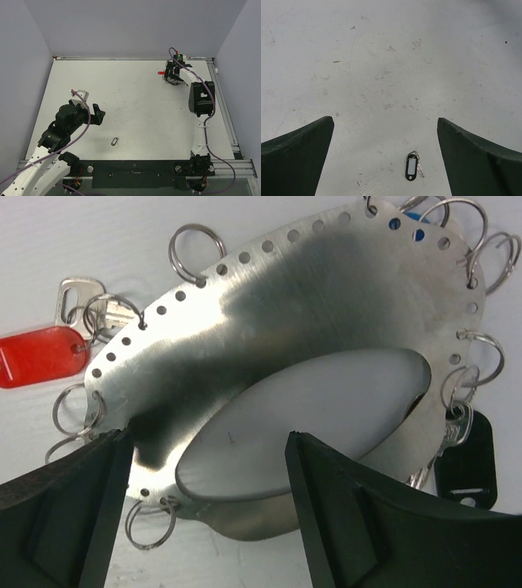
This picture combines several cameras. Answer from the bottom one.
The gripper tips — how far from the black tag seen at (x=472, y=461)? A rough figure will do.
It measures 11cm.

